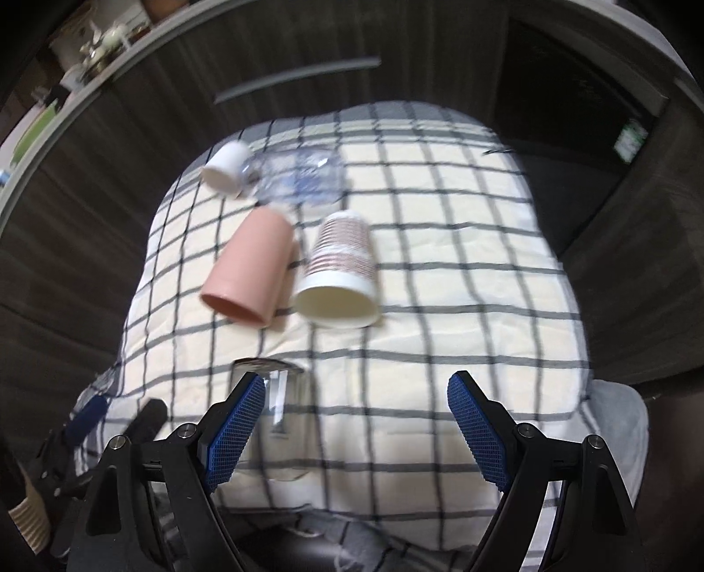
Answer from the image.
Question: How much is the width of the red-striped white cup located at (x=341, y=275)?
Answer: Somewhere near 2.4 in.

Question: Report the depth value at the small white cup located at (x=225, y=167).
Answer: Roughly 11.2 in.

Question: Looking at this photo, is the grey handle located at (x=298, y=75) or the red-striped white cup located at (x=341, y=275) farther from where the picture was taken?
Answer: The grey handle is deeper.

